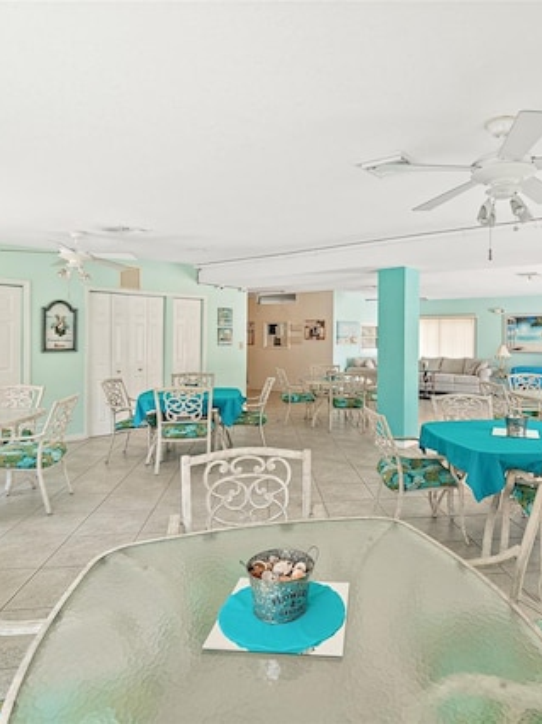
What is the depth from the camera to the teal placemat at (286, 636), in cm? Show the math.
Edge pixels: (218, 614), (346, 619)
Physical size parallel to the image plane ≈ 28.8 cm
Apparent size = √((346 − 218)² + (619 − 614)²) = 128 px
Focal length ≈ 490 px
Depth = focal length × physical size ÷ apparent size = 490 × 28.8 ÷ 128 = 110.2 cm
